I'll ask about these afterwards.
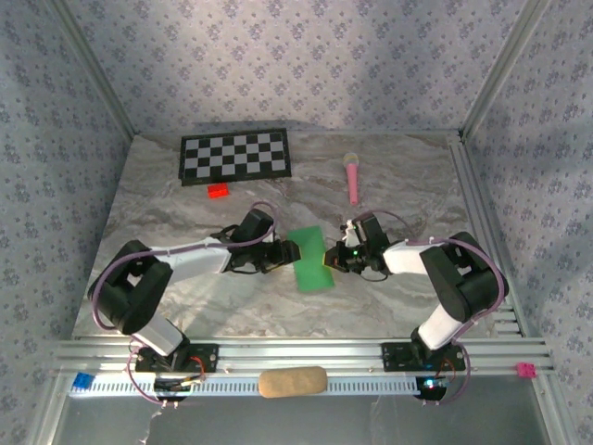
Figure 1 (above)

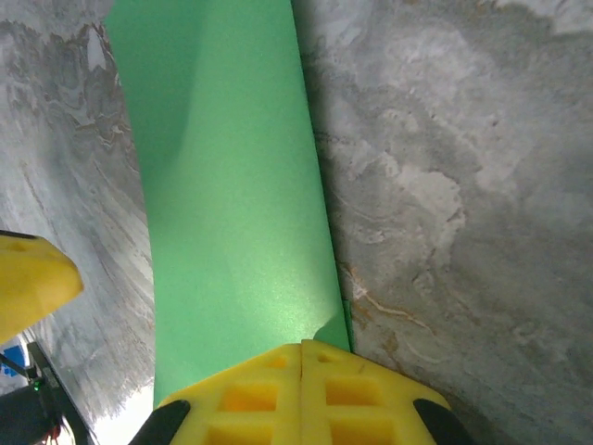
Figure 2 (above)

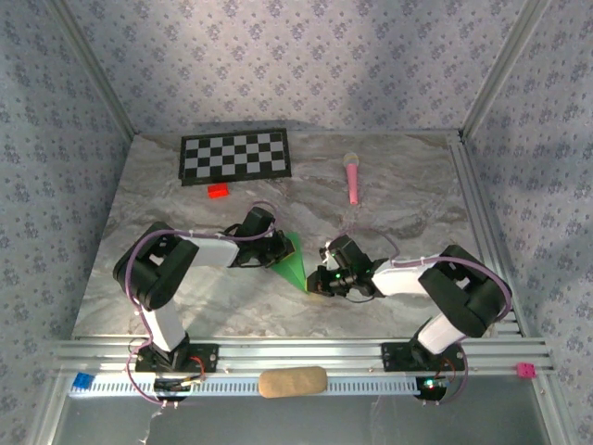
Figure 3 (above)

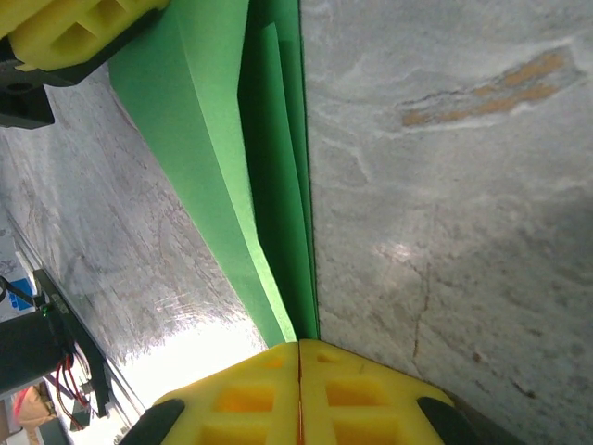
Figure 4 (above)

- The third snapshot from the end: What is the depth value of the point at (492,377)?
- It's roughly 63 millimetres from the lens.
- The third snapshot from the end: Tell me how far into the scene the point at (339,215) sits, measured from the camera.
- About 81 millimetres from the camera.
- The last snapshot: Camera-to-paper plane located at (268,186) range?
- I'd say 89 millimetres.
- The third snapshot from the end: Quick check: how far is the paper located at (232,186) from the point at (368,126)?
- I'd say 47 millimetres.
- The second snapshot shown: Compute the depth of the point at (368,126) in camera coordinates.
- It's about 72 millimetres away.
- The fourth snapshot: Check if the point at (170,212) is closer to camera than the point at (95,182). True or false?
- True.
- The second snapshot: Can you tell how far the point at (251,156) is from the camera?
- Depth: 96 millimetres.
